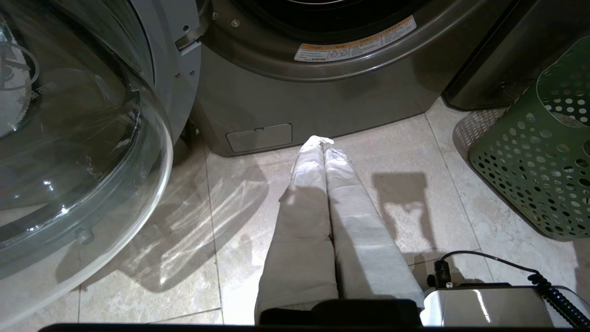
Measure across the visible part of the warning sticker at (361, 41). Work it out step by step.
Actual size ~ 23.6 cm
Edge pixels: (294, 59), (415, 27)
Apparent size = sqrt((415 - 294)**2 + (59 - 27)**2) = 125 px
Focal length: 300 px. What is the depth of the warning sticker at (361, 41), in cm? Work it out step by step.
Distance from the camera = focal length * actual size / apparent size = 300 * 23.6 / 125 = 56.6 cm
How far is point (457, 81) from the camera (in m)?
0.821
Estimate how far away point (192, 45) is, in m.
0.367
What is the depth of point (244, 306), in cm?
69.8
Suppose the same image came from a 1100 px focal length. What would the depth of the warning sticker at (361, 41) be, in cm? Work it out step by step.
Distance from the camera = focal length * actual size / apparent size = 1100 * 23.6 / 125 = 207.7 cm
